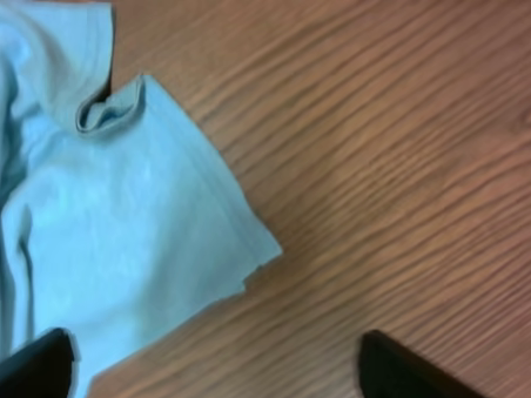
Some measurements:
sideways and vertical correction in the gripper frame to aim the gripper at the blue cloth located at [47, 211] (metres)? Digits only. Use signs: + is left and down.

0.105, 0.028

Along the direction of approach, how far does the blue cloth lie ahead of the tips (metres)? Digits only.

0.141

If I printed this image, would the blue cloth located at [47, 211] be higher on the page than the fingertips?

yes

